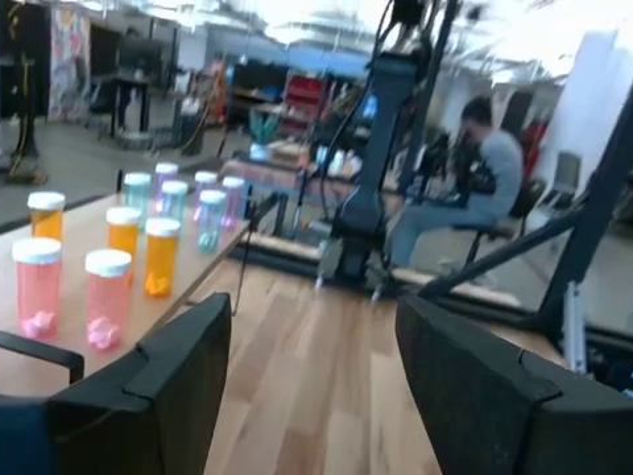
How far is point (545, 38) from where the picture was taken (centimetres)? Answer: 386.8cm.
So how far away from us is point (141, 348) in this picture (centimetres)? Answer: 7.1cm.
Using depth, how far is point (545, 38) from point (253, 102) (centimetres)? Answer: 276.4cm.
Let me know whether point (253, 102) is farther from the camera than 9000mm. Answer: No.
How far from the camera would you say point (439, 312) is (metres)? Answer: 0.096m.
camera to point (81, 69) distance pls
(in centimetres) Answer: 461.7cm.
